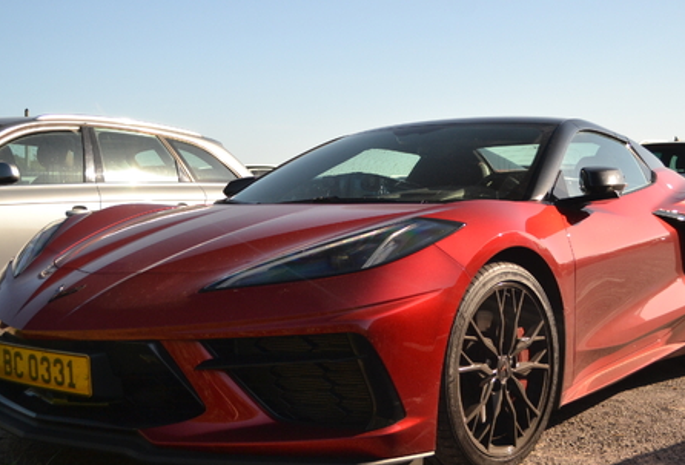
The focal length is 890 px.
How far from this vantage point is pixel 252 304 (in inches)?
101

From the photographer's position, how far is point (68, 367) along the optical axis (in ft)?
8.74

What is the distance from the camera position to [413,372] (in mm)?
2604

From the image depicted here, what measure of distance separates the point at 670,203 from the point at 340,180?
1.60 m

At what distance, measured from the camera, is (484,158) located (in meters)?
3.71

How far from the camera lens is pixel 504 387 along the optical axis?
9.82 feet

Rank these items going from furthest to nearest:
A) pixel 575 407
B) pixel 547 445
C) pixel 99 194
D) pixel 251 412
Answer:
1. pixel 99 194
2. pixel 575 407
3. pixel 547 445
4. pixel 251 412

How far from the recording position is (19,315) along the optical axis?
2.89m

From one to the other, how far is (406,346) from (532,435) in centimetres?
81

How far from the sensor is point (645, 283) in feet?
12.4

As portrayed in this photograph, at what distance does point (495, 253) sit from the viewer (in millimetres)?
2945

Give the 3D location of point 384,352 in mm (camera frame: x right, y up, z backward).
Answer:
(121, -343, -2540)

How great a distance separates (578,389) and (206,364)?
1.55 meters

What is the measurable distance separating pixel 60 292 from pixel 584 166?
7.55 feet

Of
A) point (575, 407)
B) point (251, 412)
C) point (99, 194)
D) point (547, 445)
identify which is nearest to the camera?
point (251, 412)

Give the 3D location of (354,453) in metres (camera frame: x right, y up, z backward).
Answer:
(0.03, -0.63, -2.54)

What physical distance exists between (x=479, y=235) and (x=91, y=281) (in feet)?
4.17

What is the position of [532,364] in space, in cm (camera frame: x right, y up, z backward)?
(67, -46, -310)

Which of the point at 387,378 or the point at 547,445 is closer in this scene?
the point at 387,378

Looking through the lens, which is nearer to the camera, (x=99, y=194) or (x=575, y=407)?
(x=575, y=407)

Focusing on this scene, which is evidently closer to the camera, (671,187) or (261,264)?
(261,264)

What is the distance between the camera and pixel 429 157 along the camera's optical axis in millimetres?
3860

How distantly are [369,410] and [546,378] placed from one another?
0.87 metres
